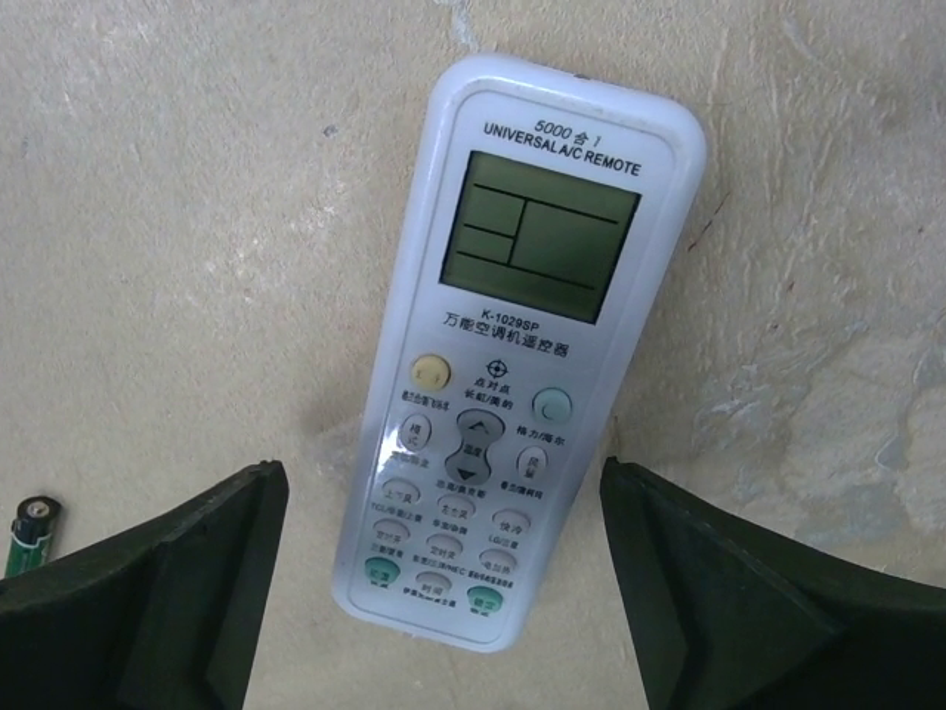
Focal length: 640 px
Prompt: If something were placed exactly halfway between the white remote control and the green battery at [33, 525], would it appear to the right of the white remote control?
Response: no

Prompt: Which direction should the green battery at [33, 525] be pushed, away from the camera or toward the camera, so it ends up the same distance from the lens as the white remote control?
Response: toward the camera

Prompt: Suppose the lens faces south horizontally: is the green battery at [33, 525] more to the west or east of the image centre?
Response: east

